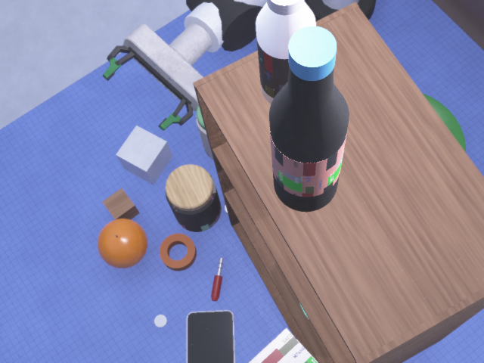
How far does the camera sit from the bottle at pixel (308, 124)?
Around 48.4 centimeters.
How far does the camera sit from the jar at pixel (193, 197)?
Around 101.7 centimeters.
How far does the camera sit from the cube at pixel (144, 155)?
Around 110.7 centimeters.
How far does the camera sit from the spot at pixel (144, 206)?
Around 114.0 centimeters.
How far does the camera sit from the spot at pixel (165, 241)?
Around 109.5 centimeters.
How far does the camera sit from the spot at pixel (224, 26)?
Around 112.3 centimeters.
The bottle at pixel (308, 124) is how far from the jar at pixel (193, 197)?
Straight line: 55.0 centimeters.
